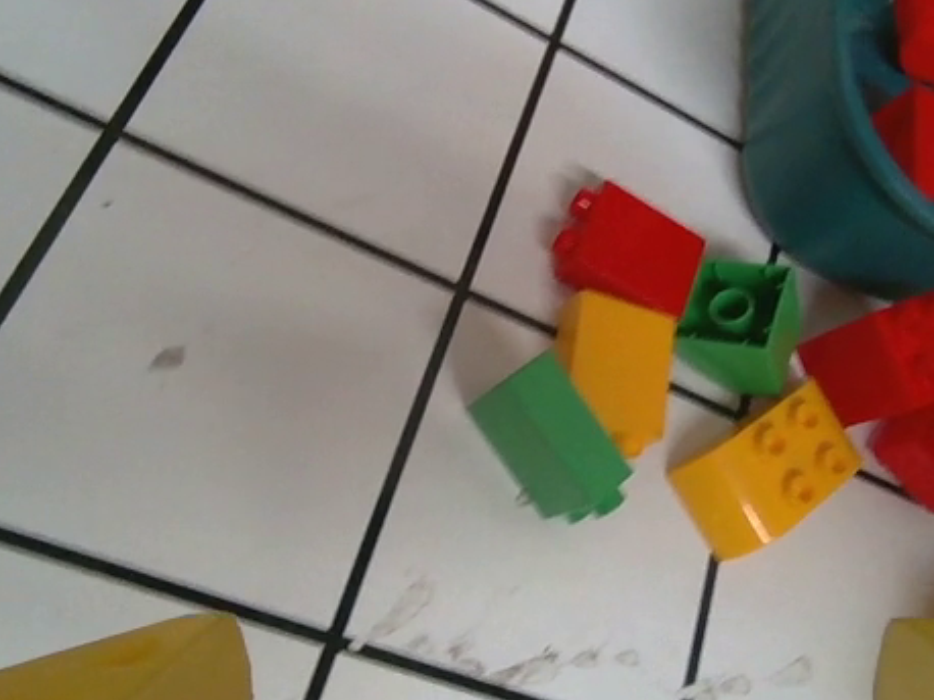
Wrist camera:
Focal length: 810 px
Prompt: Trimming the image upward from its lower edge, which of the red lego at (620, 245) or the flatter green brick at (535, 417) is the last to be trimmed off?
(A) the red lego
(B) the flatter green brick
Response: A

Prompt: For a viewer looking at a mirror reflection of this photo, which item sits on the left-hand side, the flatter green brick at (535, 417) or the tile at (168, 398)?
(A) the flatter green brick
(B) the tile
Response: A

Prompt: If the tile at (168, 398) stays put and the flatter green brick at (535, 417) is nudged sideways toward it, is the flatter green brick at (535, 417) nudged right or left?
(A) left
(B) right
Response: A

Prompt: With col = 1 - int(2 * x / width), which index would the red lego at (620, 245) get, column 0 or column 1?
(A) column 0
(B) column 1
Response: A

